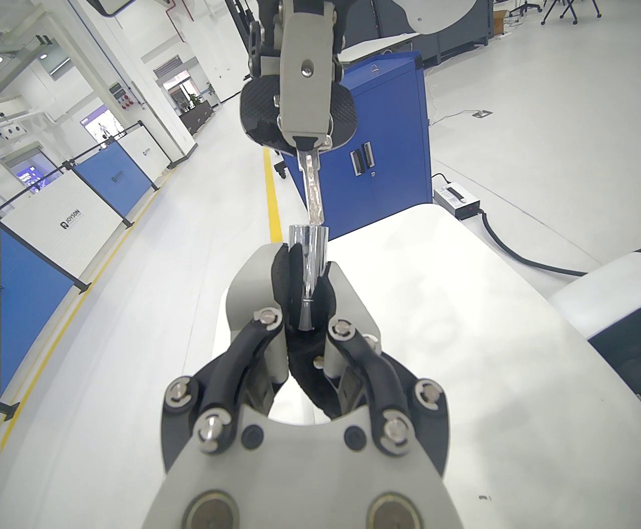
The range from the camera to point (194, 396) is 2.8 inches.
Point (87, 254) and the key at (312, 193) sit about 158.2 inches from each other.
Seen from the camera, the lock at (308, 243) lies at a depth of 4.5 inches.
The actual distance between the lock at (308, 243) and point (418, 268) is close to 16.3 inches.
Seen from the camera, the key at (312, 193) lies at a depth of 4.8 inches.
Seen from the camera, point (119, 37) lies at a depth of 151.8 inches.
In camera coordinates, point (160, 204) has a depth of 153.8 inches.
The z-distance from the camera to point (87, 254) is 116.7 inches.
